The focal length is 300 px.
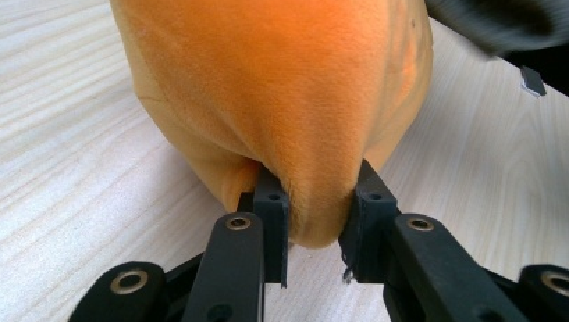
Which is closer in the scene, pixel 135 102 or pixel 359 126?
pixel 359 126

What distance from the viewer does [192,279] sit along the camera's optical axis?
0.221ft

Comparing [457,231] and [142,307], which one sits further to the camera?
[457,231]

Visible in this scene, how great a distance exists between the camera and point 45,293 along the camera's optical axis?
0.10m

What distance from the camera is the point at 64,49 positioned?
17.4 centimetres

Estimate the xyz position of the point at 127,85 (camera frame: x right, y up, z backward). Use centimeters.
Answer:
(-8.9, 4.3, -17.0)

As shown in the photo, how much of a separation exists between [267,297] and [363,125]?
3.38 inches

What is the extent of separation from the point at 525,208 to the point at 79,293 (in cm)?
25.3

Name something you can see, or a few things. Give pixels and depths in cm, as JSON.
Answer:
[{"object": "orange cloth", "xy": [283, 100], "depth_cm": 7.2}]

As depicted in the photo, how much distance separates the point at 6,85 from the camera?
0.490 feet

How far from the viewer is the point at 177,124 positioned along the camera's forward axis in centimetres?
9.2

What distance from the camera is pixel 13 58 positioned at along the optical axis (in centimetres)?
16.0

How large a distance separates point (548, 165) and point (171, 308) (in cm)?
29.5

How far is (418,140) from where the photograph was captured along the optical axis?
212mm

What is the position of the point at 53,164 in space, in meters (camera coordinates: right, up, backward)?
(-0.102, -0.002, -0.133)

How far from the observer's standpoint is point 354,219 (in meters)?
0.08

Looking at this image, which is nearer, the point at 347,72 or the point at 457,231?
the point at 347,72

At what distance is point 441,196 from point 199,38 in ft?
0.57
